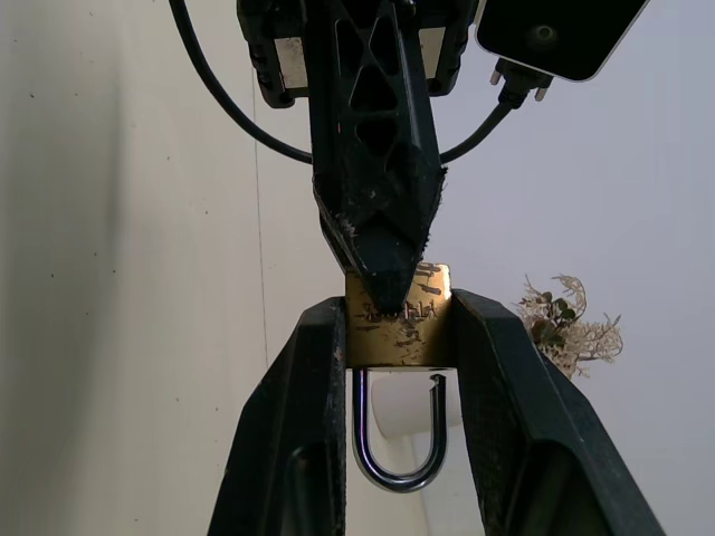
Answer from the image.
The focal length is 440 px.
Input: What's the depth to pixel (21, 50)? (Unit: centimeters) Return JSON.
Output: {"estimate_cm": 21.5}
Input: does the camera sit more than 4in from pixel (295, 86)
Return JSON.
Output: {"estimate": true}
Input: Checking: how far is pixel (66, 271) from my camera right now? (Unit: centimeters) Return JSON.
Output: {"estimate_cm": 20.2}
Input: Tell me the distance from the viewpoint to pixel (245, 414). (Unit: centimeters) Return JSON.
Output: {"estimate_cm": 6.7}
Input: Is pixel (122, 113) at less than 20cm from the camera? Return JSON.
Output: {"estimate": false}
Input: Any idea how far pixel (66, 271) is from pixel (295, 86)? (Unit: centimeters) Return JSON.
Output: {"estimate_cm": 14.4}
